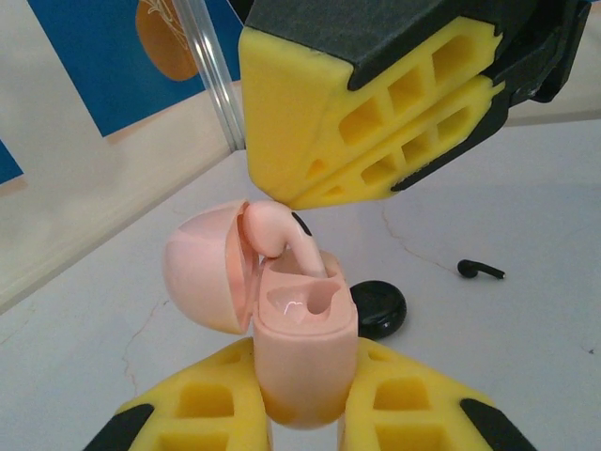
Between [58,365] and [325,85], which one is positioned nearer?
[325,85]

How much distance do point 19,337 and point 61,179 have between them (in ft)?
0.768

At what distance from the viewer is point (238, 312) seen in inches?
3.05

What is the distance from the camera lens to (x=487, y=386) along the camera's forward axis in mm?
208

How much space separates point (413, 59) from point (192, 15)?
751mm

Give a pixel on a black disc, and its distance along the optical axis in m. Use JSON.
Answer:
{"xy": [384, 308], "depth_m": 0.256}

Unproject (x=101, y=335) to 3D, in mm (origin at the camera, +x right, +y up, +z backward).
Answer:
(-189, -107, -348)

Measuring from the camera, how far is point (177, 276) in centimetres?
7.8

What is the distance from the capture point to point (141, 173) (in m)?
0.627

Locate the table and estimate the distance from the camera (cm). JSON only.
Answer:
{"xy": [526, 367], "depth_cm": 21.1}

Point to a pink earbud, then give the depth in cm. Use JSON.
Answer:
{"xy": [283, 236], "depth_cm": 8.3}

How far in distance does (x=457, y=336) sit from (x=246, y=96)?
22.0 centimetres

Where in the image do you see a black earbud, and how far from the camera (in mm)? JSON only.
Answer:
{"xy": [468, 269], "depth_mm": 282}

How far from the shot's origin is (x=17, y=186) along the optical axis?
0.477m

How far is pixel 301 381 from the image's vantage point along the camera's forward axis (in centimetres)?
6.8

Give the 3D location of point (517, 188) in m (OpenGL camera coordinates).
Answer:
(0.219, 0.035, -0.371)

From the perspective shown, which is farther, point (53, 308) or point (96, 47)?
point (96, 47)

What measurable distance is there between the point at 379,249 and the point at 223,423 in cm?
30.0

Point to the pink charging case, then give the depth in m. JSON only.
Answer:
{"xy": [302, 343], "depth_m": 0.065}

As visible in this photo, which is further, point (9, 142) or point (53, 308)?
point (9, 142)

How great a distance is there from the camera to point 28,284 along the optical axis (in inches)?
19.11

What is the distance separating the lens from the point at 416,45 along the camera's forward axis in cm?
7.0
